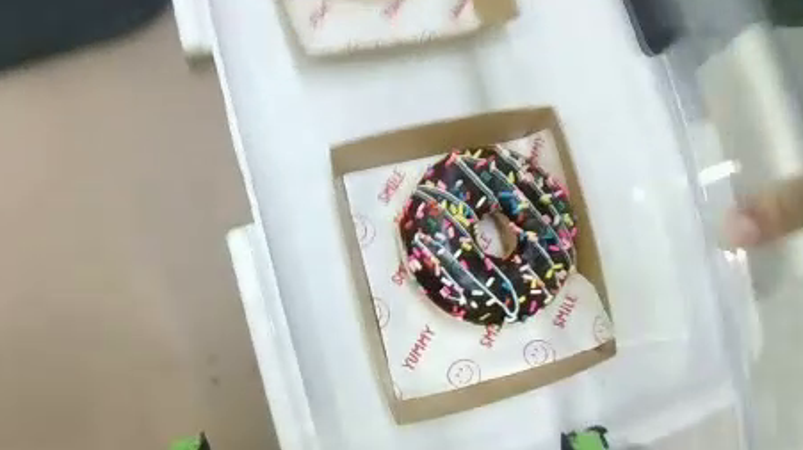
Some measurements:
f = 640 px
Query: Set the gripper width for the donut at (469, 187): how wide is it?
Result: approx. 88 mm
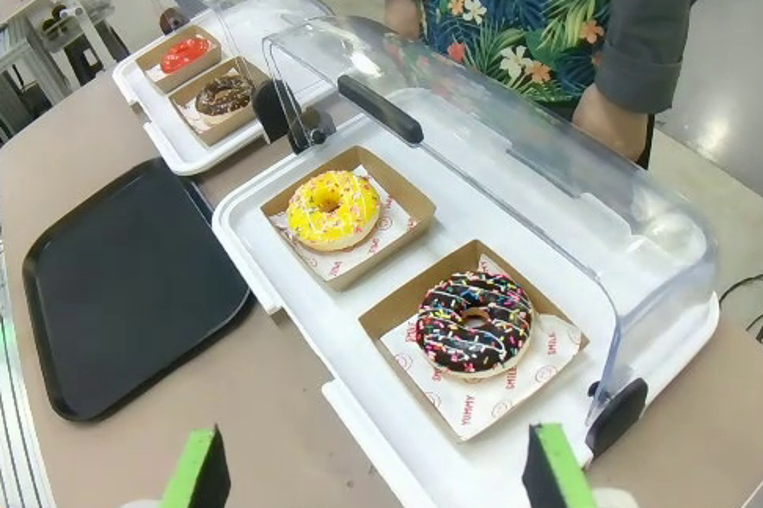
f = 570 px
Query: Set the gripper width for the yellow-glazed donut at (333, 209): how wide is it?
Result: approx. 93 mm
